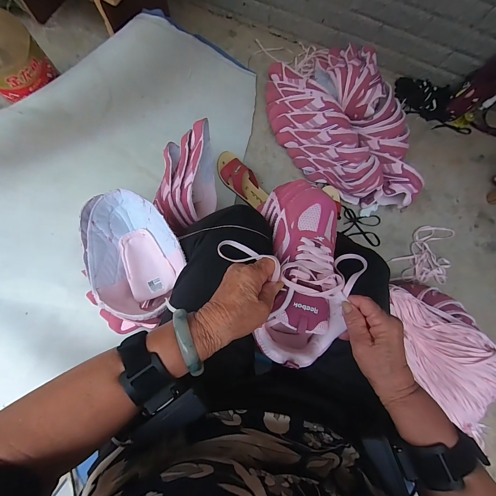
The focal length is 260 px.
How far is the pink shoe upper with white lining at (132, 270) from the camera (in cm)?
45.6
